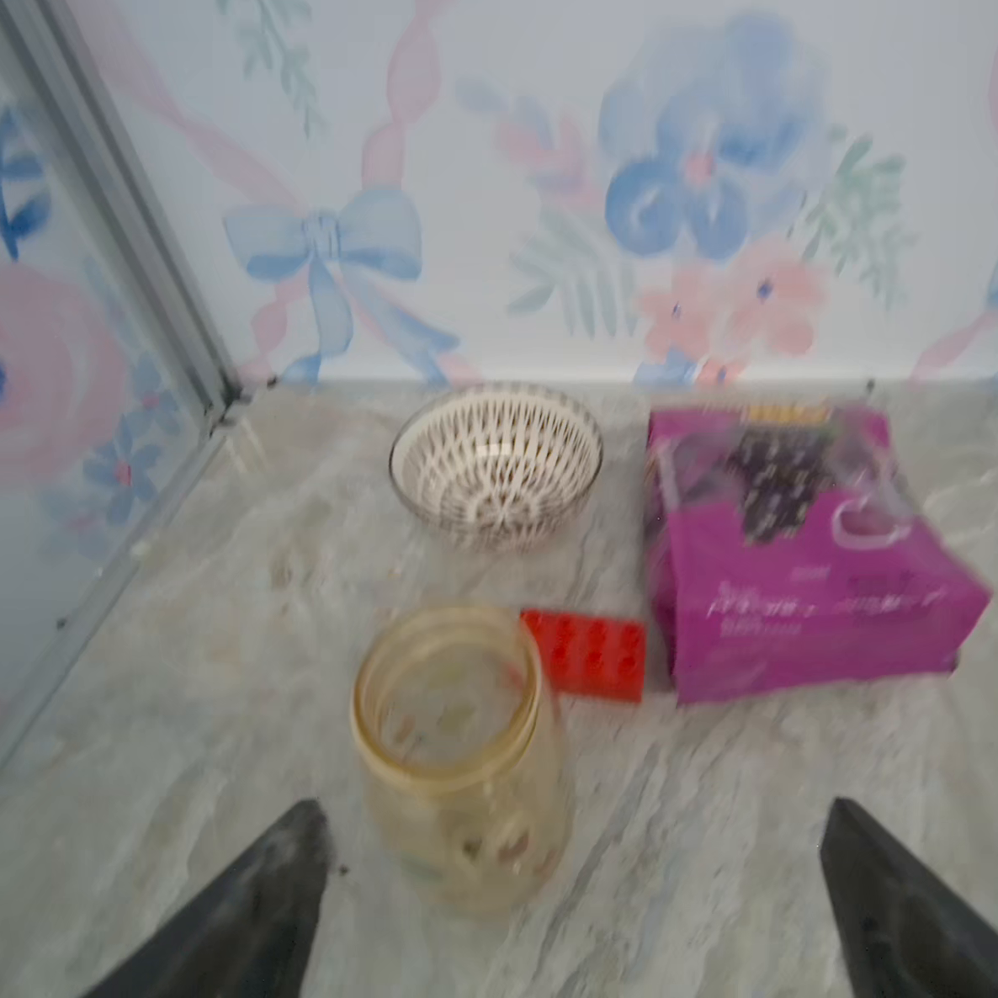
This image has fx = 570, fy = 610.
[request] Estimate the left/right move needed to align the gripper with the white perforated bowl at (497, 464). [inches] Positive means right.
[reply] -1.9
[request] For the next grasp on the purple packet, shift left or shift right?
[reply] right
[request] how far to the red brick from the fingertips
[inches]
[reply] 6.4
